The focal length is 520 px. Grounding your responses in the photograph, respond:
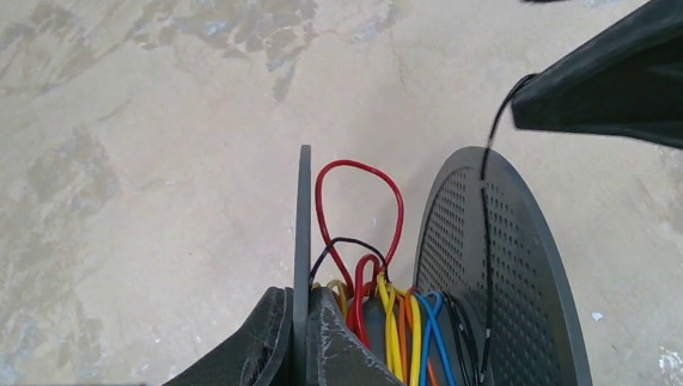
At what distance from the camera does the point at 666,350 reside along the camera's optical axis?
1.003ft

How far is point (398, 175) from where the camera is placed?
0.371 metres

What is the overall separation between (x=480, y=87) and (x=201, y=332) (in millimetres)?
269

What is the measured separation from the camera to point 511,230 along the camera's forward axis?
0.515ft

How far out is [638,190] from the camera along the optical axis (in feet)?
1.095

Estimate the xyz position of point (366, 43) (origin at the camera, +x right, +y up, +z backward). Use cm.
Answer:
(1.9, 11.6, -40.5)

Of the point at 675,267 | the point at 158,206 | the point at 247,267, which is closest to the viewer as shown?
the point at 675,267

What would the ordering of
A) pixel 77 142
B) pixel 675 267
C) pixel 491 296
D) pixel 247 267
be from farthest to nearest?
pixel 77 142 → pixel 247 267 → pixel 675 267 → pixel 491 296

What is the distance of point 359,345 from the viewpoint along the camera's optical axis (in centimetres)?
9.9

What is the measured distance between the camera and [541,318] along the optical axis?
0.135 m

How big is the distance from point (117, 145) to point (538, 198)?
33.4 centimetres

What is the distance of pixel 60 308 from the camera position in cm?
39.9

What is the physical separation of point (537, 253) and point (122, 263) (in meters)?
0.344

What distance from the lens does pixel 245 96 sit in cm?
41.5

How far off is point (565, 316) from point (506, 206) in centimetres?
4.3

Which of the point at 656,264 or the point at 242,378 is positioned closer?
the point at 242,378

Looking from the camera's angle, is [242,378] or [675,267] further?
[675,267]

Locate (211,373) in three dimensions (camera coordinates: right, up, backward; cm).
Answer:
(-2.2, -3.0, -8.3)

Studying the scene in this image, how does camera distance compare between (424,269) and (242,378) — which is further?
(424,269)

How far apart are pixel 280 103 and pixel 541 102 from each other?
29.6 centimetres

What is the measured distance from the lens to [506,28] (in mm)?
383

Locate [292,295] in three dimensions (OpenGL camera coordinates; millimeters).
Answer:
(-13, -26, -131)

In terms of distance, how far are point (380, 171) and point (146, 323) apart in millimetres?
209
